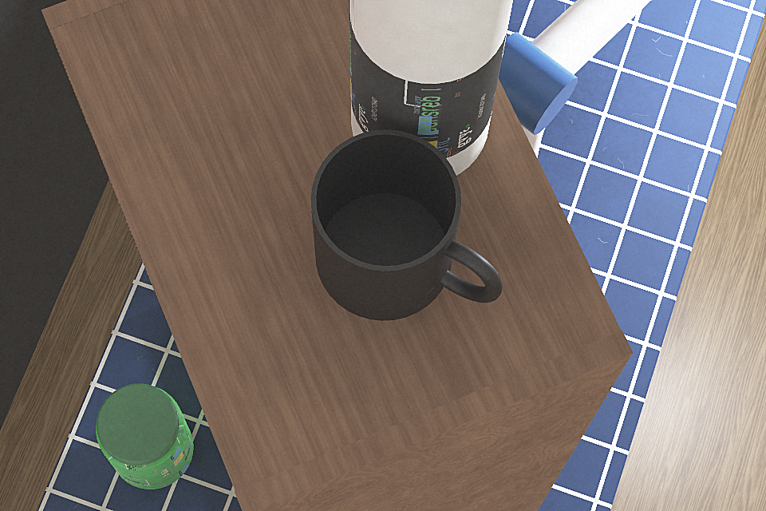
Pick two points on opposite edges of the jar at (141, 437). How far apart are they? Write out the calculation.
Real span: about 8.1 cm
Edges: (106, 455), (183, 417)
Span in pixels = sqrt((183 - 106)^2 + (455 - 417)^2) = 86 px
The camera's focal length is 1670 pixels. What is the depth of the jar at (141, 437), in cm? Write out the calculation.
Distance = focal length * real span / span in pixels = 1670 * 8.1 / 86 = 157.3 cm
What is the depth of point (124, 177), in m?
1.05
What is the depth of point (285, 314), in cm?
102.2
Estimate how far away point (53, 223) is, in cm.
250.3
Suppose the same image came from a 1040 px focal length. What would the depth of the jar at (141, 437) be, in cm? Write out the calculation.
Distance = focal length * real span / span in pixels = 1040 * 8.1 / 86 = 98.0 cm
